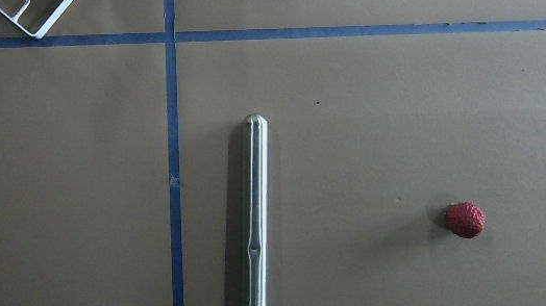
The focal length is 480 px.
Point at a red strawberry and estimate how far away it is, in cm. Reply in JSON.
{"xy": [465, 219], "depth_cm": 42.0}
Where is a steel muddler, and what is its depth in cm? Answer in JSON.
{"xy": [253, 225], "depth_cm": 42.3}
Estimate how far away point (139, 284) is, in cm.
43.4
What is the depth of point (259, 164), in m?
0.429
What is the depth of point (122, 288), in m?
0.434
